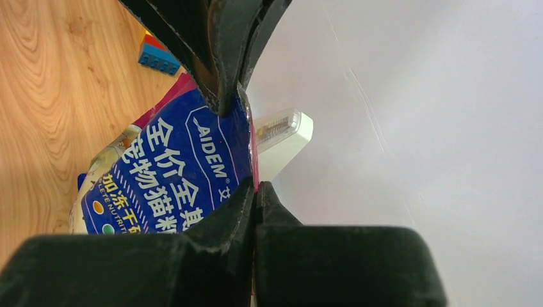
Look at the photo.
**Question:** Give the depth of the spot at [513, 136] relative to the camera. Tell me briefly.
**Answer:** 11.8 inches or so.

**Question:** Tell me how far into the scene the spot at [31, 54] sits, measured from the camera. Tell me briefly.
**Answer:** Maybe 14.5 inches.

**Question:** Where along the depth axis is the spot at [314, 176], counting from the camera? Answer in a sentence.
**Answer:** I'd estimate 19.5 inches.

